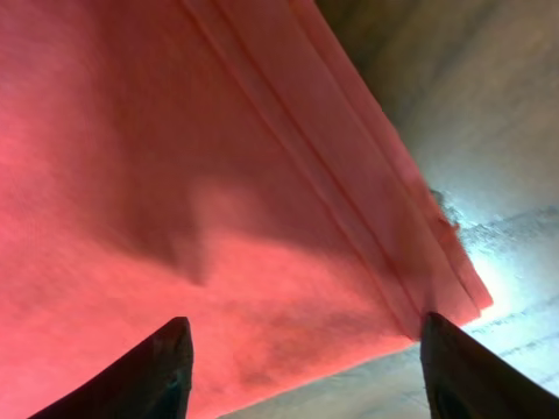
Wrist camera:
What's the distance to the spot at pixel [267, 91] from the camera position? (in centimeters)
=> approx. 8.7 cm
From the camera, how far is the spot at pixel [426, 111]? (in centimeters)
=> approx. 8.8 cm
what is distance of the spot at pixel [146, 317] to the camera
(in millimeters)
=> approx. 121 mm
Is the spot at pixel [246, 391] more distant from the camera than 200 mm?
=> no
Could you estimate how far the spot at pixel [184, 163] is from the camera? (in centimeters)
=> approx. 9.7 cm
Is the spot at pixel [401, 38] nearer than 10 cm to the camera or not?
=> yes
